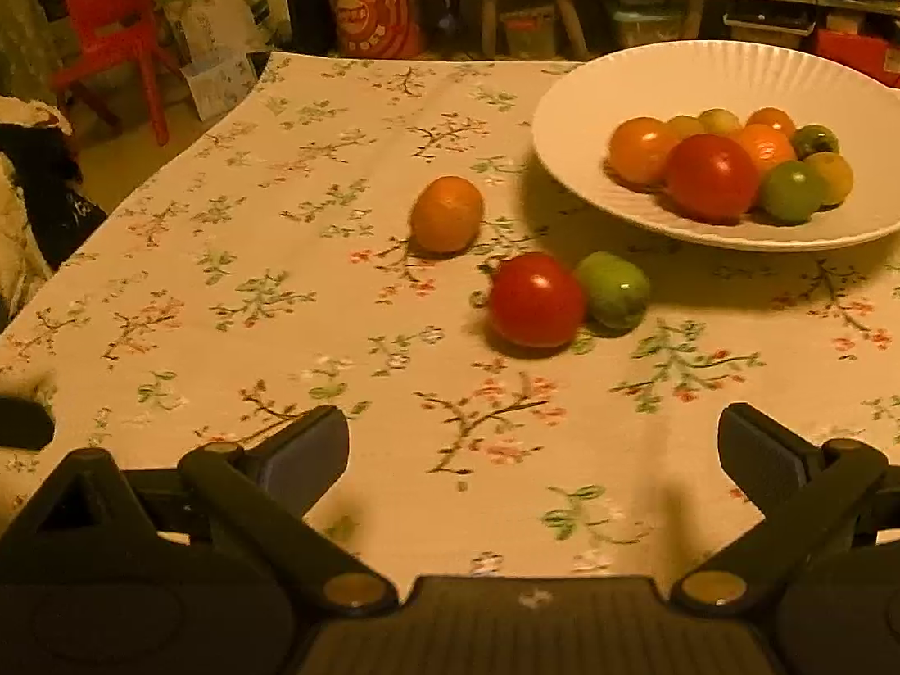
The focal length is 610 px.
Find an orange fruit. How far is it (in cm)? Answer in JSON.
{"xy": [446, 214], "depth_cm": 27.7}
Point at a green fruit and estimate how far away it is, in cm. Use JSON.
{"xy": [615, 287], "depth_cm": 23.3}
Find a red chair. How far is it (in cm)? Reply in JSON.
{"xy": [110, 33], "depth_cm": 130.6}
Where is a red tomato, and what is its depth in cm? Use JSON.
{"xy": [538, 299], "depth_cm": 22.5}
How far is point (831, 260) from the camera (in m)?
0.255
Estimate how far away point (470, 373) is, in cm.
23.4
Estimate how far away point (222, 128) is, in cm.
45.3
